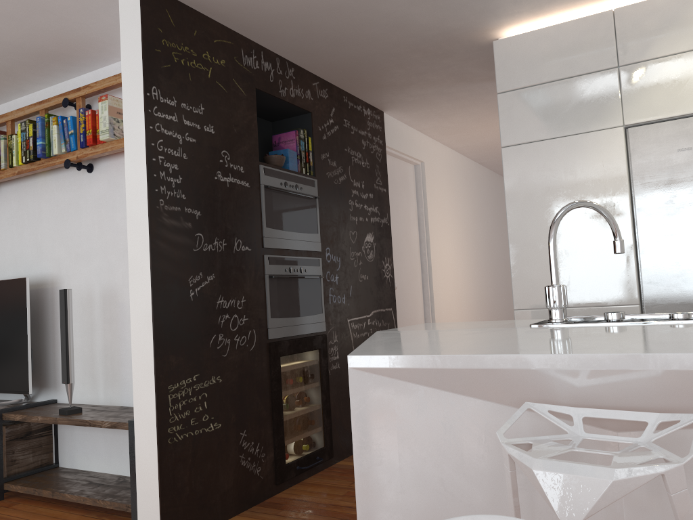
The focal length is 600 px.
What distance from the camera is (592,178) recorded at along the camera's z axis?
3.14 metres

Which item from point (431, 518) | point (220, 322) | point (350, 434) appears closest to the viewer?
point (431, 518)

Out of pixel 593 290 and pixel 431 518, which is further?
pixel 593 290

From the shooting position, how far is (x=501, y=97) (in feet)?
11.1

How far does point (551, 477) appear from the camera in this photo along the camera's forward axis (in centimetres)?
110

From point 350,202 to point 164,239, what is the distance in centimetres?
178

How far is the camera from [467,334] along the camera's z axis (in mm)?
1857

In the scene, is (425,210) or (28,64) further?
(425,210)

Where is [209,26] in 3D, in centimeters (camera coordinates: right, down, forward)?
(-70, -119, 307)

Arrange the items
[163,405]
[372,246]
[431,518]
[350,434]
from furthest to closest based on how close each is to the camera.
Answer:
[372,246]
[350,434]
[163,405]
[431,518]

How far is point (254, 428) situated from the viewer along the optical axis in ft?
10.2

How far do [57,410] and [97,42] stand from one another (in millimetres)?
2083

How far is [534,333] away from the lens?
174cm

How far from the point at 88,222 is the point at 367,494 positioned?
275 centimetres

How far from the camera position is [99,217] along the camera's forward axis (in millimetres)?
3605

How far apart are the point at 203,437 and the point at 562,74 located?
2.62m

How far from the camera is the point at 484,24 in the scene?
336 cm

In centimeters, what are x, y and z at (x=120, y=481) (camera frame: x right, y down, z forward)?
(-125, 123, 332)

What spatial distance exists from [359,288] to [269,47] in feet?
5.59

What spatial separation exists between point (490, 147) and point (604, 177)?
325cm

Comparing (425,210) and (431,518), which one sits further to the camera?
(425,210)

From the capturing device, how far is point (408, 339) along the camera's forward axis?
1858 mm

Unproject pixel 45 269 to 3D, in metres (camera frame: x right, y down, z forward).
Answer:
(-1.94, 0.06, 3.86)
